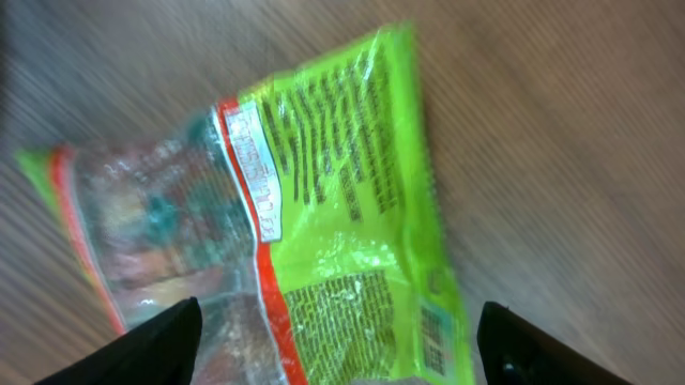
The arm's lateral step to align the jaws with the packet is 3.3 cm to the left.
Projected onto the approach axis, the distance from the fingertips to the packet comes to 5.8 cm.
